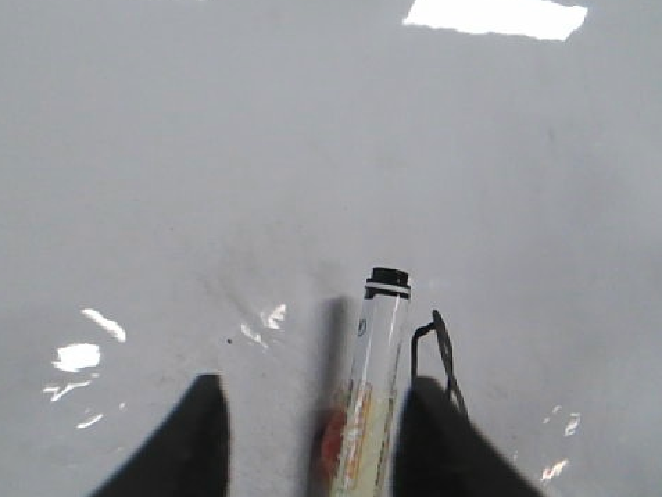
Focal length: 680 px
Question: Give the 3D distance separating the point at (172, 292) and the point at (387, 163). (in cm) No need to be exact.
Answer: I get 11 cm.

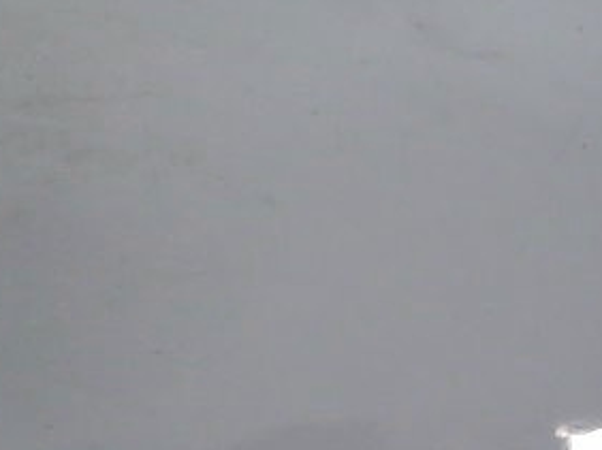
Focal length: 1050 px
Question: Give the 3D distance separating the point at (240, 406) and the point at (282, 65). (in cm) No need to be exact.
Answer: I get 6 cm.

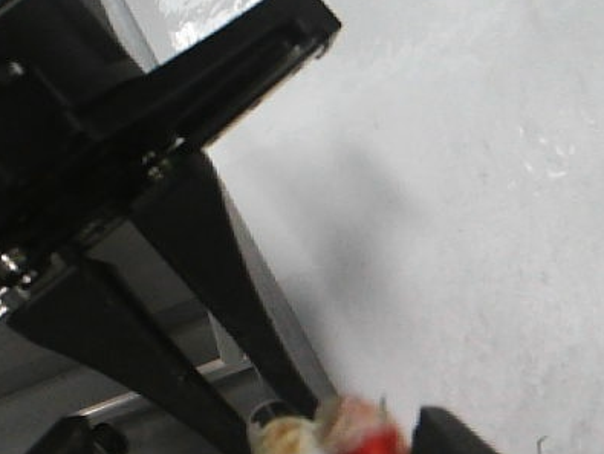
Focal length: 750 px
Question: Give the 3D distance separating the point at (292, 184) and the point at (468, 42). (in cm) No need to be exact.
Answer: I get 10 cm.

